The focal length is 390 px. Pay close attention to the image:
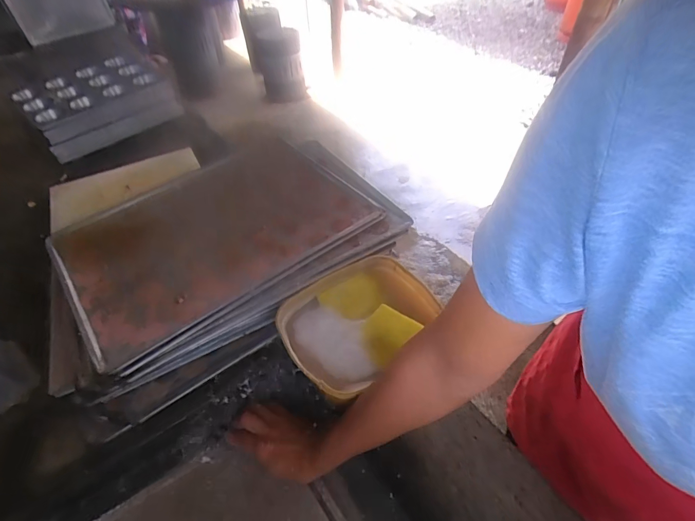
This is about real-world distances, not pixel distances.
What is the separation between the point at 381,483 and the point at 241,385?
0.723 ft

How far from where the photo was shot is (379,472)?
0.487 meters

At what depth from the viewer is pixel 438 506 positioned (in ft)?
1.391

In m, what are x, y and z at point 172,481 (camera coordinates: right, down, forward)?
(-0.219, 0.277, 0.490)

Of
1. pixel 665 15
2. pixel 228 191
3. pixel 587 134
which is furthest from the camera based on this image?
pixel 228 191

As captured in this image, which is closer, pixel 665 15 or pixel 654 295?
pixel 665 15

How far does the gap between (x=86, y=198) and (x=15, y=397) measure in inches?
16.77

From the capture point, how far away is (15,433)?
1.600 ft

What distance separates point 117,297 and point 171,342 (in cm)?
12.7

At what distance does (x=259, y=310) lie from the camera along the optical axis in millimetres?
541

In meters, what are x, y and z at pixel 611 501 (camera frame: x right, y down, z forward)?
(0.316, 0.288, 0.467)

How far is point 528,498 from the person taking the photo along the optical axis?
0.427m

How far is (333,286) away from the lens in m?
0.567

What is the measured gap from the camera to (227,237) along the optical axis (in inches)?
24.65

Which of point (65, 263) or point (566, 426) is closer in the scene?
point (566, 426)

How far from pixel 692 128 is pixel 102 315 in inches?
24.13

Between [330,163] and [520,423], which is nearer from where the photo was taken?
[520,423]

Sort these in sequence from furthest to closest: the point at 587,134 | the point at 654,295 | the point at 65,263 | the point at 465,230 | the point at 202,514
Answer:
the point at 465,230 → the point at 65,263 → the point at 202,514 → the point at 654,295 → the point at 587,134

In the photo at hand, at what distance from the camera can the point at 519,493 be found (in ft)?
1.413

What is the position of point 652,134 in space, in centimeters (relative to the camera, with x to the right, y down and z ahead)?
(11.1, -4.6, 14.3)

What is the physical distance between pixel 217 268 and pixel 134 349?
0.503 ft

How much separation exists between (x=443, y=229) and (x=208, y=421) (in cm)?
149.7

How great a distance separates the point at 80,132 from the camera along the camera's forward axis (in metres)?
0.917
